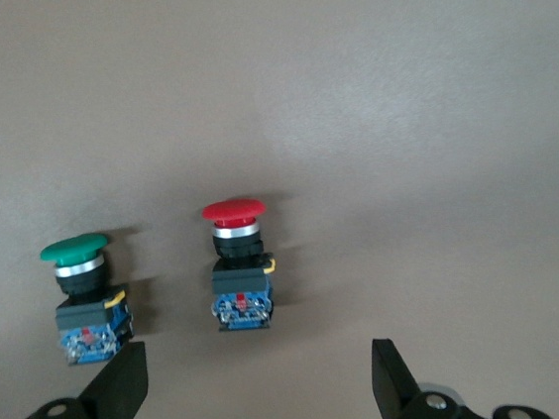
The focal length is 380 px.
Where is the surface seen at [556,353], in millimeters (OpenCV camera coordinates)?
(195, 101, 265)

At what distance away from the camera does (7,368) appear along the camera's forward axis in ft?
0.919

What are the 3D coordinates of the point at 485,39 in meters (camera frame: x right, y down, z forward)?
(0.129, -0.107, 0.237)

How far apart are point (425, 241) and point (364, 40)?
137mm

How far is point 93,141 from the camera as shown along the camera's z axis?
0.254m

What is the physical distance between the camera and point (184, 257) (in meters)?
0.265

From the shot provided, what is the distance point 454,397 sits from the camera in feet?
0.895

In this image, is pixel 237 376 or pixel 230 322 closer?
pixel 230 322

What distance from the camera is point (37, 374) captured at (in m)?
0.280

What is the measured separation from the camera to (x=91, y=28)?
243mm

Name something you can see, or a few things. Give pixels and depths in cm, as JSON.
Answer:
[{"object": "green-capped button", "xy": [83, 295], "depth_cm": 24.3}]

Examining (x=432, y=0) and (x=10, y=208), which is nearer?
(x=432, y=0)

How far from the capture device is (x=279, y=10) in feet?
0.781

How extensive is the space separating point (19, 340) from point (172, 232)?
14.0 centimetres

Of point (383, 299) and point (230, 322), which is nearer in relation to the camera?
point (230, 322)

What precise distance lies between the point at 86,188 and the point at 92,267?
0.180 ft

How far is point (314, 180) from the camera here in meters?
0.254

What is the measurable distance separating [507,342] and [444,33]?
21.4 cm
